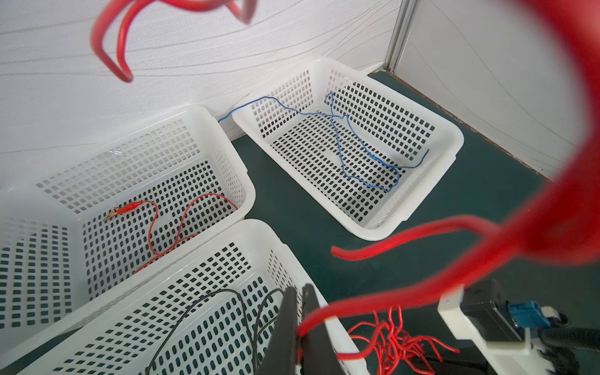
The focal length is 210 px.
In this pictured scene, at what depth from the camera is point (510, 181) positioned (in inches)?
16.28

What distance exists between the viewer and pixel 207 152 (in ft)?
1.534

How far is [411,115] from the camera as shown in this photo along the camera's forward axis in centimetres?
39.8

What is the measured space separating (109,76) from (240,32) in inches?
8.55

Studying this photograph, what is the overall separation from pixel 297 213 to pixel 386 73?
0.487 meters

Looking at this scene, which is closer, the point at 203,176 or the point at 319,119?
the point at 203,176

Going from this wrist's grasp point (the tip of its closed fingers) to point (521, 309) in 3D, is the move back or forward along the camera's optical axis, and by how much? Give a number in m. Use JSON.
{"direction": "forward", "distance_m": 0.063}

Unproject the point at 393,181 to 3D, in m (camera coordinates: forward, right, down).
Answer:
(0.424, 0.197, 0.001)

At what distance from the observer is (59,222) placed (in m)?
0.381

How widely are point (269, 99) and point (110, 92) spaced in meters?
0.267

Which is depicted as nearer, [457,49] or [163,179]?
[163,179]

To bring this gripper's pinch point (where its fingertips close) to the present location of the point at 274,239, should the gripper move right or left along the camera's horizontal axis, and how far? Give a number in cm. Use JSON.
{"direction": "left", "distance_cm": 2.7}

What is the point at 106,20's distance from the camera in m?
0.277

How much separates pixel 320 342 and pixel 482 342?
182mm

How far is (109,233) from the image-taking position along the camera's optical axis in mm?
391

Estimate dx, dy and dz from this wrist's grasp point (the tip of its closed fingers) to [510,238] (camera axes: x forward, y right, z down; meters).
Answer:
(-0.050, 0.046, -0.039)

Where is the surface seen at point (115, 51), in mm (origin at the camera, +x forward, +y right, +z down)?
(302, -261, -175)

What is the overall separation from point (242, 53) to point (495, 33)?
1.688 ft

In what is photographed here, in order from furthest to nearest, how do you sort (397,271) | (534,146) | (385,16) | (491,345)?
(385,16) > (534,146) > (397,271) > (491,345)

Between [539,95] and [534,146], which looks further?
[534,146]

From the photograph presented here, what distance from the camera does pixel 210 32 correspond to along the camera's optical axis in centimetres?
34.9

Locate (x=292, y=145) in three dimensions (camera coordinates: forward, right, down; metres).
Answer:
(0.481, -0.008, -0.075)

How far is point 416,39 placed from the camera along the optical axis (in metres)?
0.569

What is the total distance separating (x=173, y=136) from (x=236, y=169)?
0.615 feet

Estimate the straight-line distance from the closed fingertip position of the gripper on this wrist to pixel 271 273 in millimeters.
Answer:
246

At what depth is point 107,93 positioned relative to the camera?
13.08 inches

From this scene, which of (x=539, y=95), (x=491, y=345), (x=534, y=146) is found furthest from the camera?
(x=534, y=146)
